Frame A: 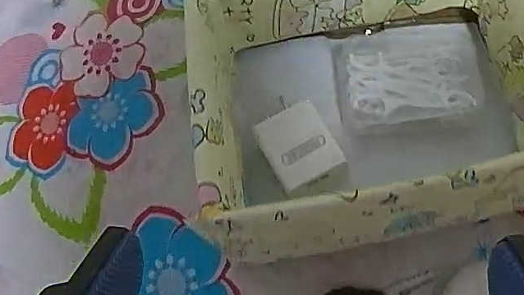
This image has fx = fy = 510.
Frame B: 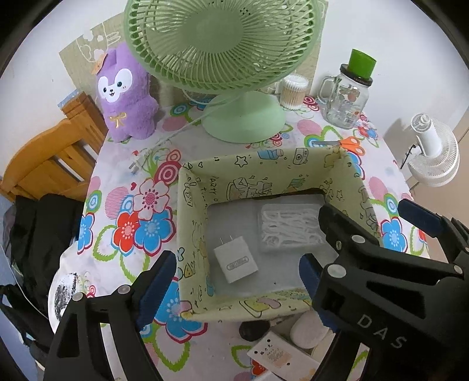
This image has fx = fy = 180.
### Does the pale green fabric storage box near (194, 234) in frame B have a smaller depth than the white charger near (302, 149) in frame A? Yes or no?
Yes

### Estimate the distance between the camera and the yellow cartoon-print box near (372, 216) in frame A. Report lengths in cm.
21.8 cm

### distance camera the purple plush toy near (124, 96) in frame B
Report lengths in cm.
24.7 cm

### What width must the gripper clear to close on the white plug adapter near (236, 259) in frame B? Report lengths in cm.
3.9 cm

